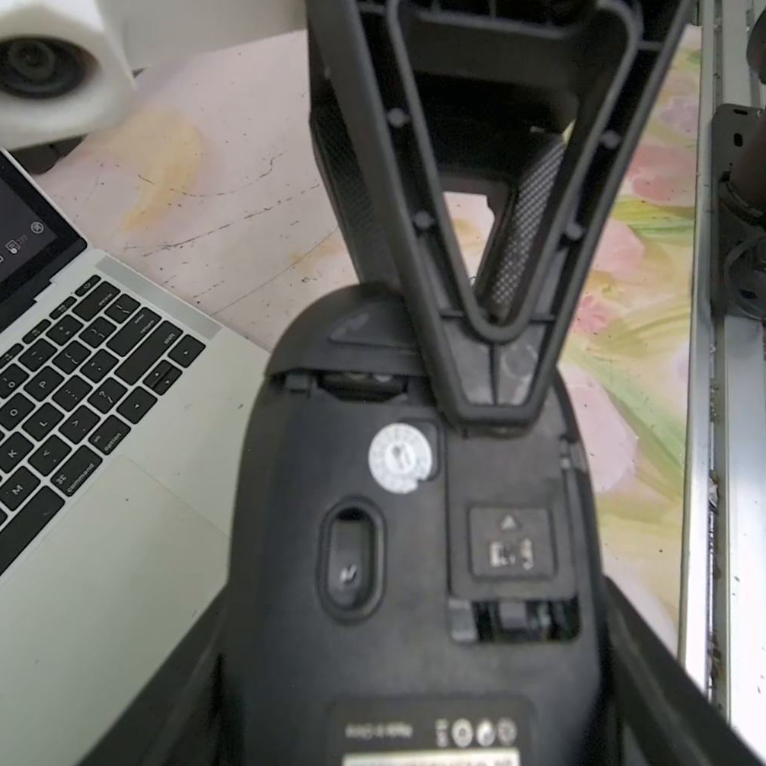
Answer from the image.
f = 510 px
vertical offset, wrist-cam image, gripper line to the black mouse near x=404, y=547
Use cm. Round it.
Up by 3 cm.

